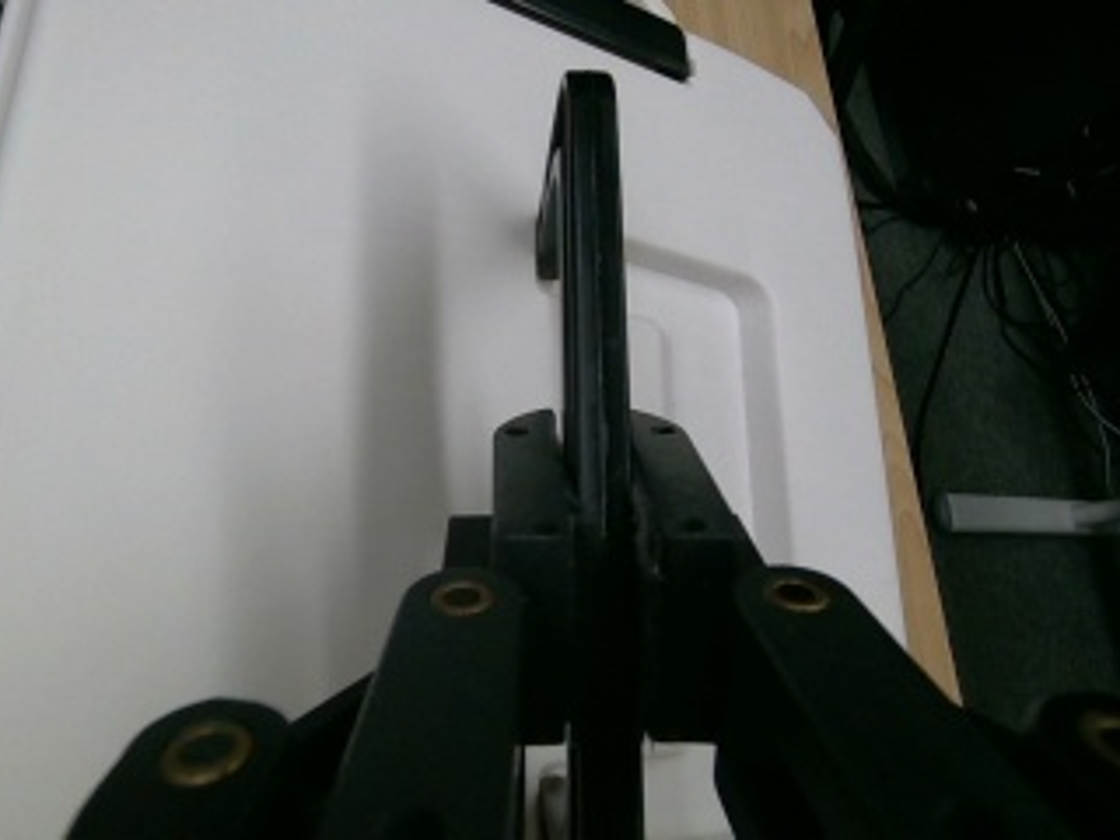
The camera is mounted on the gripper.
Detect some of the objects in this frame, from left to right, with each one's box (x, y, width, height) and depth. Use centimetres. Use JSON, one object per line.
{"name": "black cable", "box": [836, 108, 64, 102], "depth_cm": 152.0}
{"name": "black cable", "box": [984, 256, 66, 80], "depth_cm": 157.7}

